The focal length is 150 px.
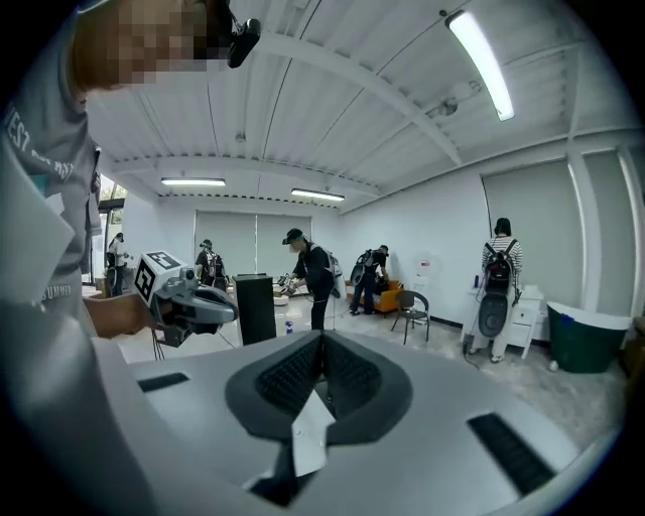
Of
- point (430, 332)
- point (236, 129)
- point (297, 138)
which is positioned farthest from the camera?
point (430, 332)

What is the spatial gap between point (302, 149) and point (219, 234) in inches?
125.27

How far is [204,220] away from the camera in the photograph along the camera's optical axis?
3.462 metres

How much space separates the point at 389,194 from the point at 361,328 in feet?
9.221

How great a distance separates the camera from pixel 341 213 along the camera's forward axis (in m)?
4.883

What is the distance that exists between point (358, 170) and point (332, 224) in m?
2.477

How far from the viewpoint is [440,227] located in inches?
89.05

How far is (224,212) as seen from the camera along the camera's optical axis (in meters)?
3.678

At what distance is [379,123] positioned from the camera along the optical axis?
141.9cm

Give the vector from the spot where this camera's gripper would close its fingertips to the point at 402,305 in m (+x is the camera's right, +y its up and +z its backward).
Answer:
(1.265, -0.720, -2.047)

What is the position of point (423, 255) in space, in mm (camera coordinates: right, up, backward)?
(1921, 20, -2562)

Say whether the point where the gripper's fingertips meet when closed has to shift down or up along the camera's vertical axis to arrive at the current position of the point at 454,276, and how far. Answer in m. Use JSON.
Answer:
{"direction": "down", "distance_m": 0.280}

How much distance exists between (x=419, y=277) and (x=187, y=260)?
17.500ft

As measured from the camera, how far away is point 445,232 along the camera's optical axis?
217.8 centimetres

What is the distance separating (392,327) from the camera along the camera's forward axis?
2.336 m

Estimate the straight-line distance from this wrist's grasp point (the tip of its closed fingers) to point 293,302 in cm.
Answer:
410.6

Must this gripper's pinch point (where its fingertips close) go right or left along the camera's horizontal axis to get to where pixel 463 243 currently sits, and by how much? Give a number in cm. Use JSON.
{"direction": "right", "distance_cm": 227.1}

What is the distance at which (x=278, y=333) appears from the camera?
2281 mm

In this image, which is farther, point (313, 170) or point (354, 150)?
point (313, 170)

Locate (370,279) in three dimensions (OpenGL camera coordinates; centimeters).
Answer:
(92.7, -44.6, -282.8)

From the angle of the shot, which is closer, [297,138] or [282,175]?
[297,138]

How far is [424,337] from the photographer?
1855mm

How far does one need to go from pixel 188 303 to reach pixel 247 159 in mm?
2687

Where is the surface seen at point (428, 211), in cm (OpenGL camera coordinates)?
(199.8, 85.2, -244.4)

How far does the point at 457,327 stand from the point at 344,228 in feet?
12.877

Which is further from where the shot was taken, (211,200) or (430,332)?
(211,200)

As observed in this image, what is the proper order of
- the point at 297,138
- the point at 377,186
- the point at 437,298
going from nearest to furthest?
1. the point at 297,138
2. the point at 437,298
3. the point at 377,186
